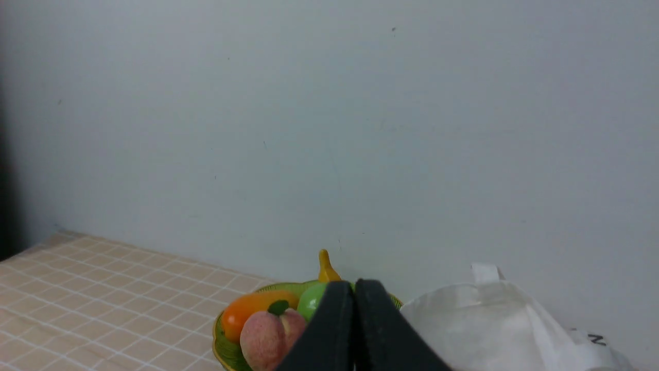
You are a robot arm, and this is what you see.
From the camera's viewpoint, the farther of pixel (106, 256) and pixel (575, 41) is pixel (106, 256).
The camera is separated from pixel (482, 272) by 57.1 cm.
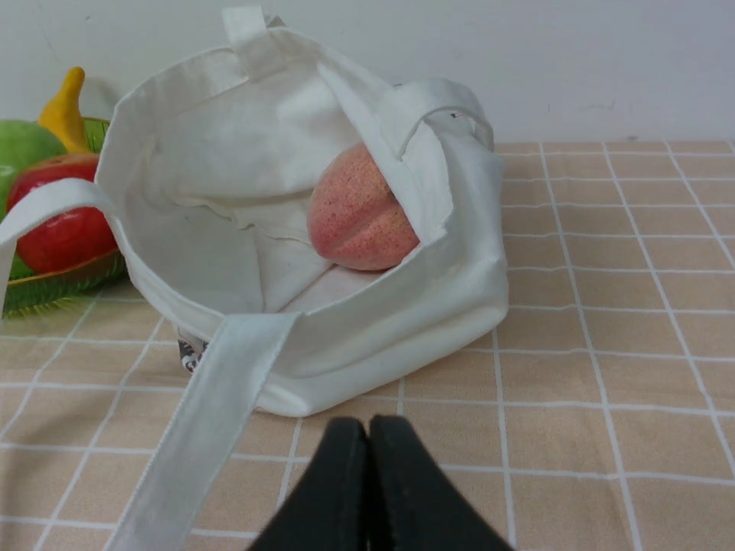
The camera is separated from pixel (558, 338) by 35.9 cm.
